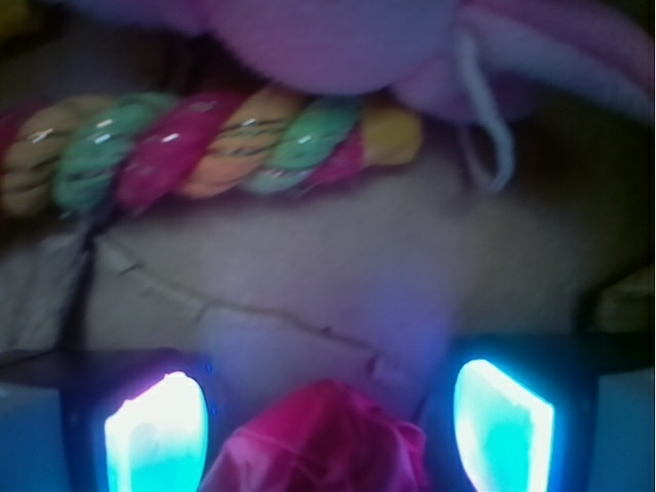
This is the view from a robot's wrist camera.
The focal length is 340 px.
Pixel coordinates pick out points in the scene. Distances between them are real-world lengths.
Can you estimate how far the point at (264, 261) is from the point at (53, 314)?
It comes to 4.3 cm.
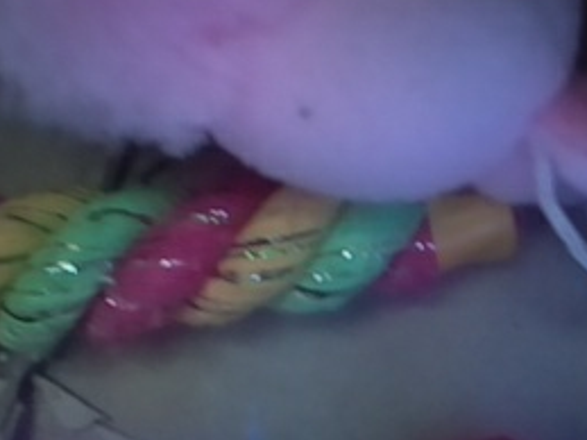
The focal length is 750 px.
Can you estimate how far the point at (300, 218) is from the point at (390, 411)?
It comes to 3.2 cm.
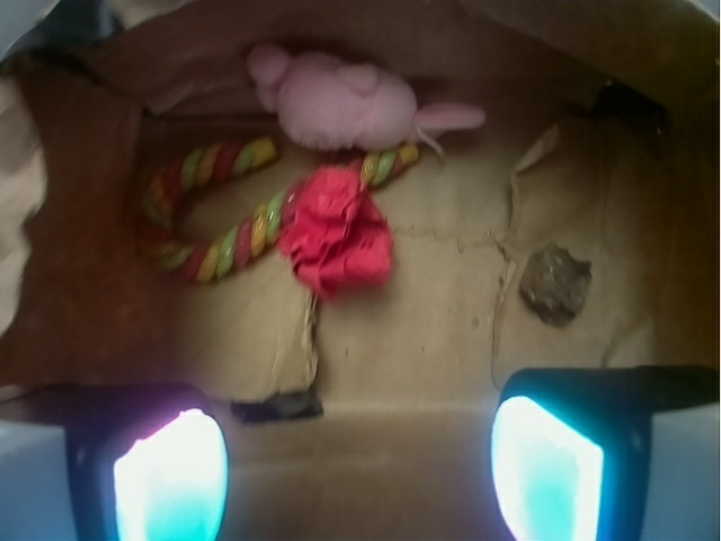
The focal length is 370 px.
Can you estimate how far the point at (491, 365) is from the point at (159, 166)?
It comes to 21.1 cm.
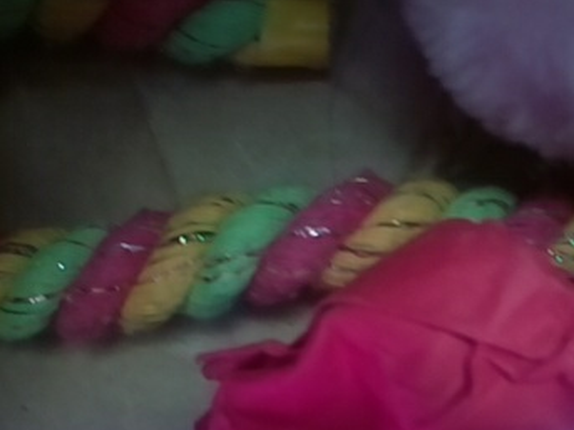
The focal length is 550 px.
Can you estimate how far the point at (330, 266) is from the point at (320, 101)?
It comes to 3.3 cm.
